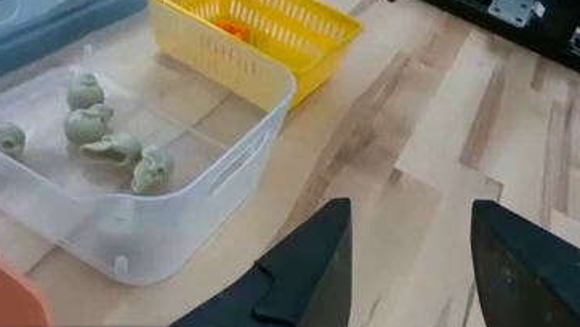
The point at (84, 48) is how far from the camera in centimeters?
42.6

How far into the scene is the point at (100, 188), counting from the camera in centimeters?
33.7

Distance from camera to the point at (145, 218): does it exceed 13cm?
Yes.

